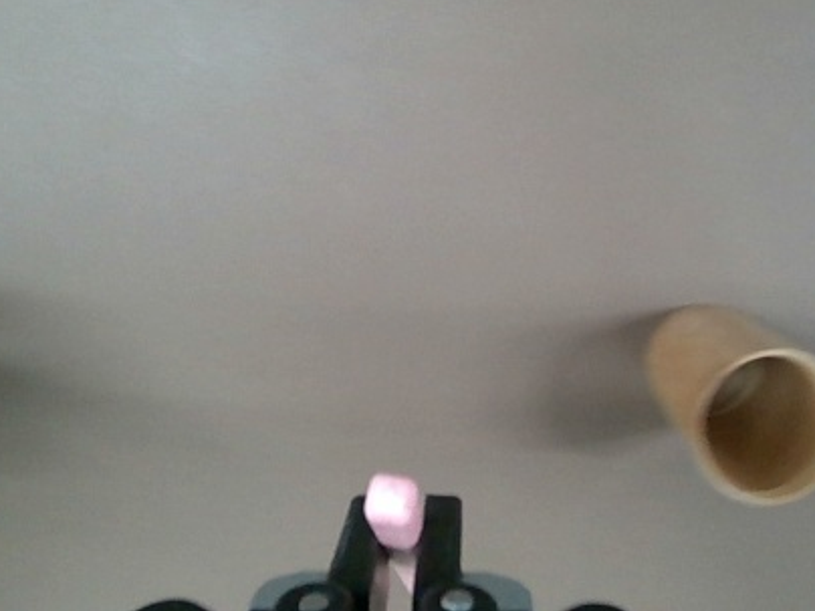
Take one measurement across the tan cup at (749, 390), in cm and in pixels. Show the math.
True span ~ 12.9 cm
Edges: (694, 308), (814, 487)
Span in the image = sqrt((814 - 694)**2 + (487 - 308)**2) = 216 px
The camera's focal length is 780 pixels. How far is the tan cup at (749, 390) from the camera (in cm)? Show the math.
Distance = focal length * true span / span in the image = 780 * 12.9 / 216 = 46.6 cm
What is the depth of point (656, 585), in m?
0.551
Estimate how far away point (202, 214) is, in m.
0.521
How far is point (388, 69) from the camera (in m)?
0.501
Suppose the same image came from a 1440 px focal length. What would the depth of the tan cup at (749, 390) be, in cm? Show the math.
Distance = focal length * true span / span in the image = 1440 * 12.9 / 216 = 86.0 cm
